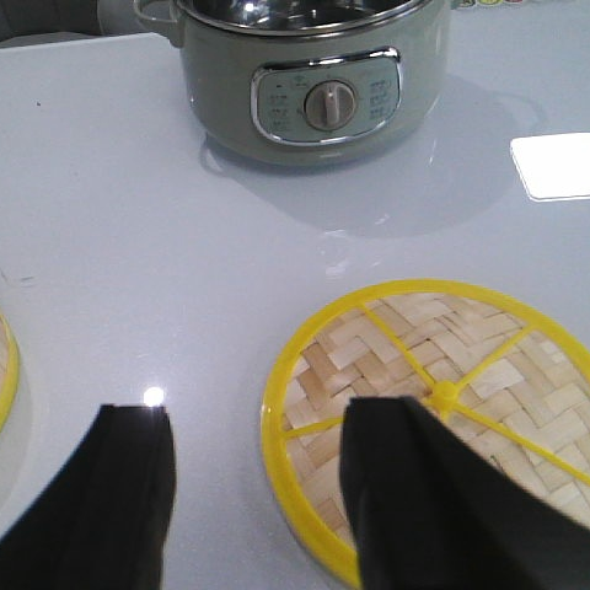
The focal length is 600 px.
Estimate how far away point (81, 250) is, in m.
0.53
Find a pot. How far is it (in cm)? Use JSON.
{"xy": [309, 82], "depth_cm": 46.6}
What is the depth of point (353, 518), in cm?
9.8
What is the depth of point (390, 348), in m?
0.39
